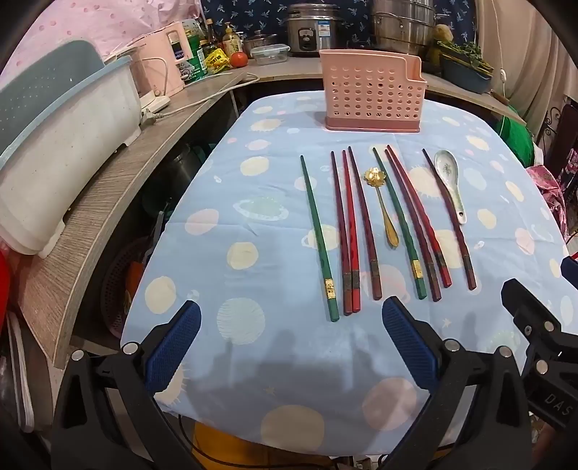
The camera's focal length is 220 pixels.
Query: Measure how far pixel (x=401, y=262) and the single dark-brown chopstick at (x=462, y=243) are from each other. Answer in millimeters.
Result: roughly 86 mm
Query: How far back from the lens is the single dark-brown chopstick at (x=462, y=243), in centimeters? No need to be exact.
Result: roughly 20 cm
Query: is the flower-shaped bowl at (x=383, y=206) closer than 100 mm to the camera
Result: no
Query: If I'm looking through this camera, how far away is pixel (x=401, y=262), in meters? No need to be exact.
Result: roughly 0.20 m
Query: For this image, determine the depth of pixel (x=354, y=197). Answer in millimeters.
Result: roughly 262 mm
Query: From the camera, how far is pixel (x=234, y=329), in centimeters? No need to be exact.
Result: roughly 19 cm
